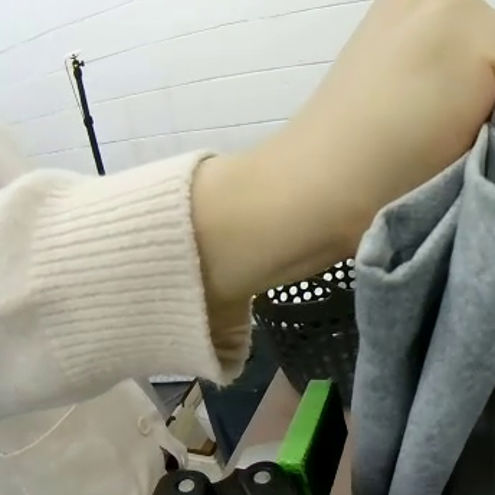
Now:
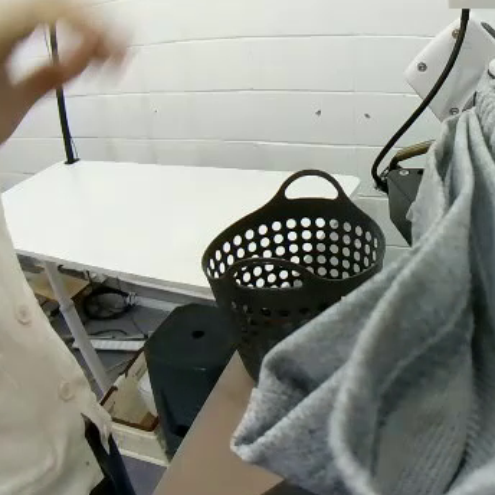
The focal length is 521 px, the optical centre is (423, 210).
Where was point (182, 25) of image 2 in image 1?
[204, 64]
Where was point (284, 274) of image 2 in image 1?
[318, 291]
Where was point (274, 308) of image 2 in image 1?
[308, 321]
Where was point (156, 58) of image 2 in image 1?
[183, 98]
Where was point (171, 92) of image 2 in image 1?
[202, 129]
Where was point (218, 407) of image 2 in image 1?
[266, 419]
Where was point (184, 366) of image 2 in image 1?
[237, 388]
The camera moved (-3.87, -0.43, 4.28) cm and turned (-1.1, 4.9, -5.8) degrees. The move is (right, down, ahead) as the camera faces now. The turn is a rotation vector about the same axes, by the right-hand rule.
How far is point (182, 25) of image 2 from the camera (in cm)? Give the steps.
In image 1: (204, 64)
Lens distortion: too large to triangulate
Estimated depth ~ 164.0 cm
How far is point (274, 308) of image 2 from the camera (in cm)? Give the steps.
In image 1: (308, 321)
Lens distortion: too large to triangulate
Estimated depth ~ 57.1 cm
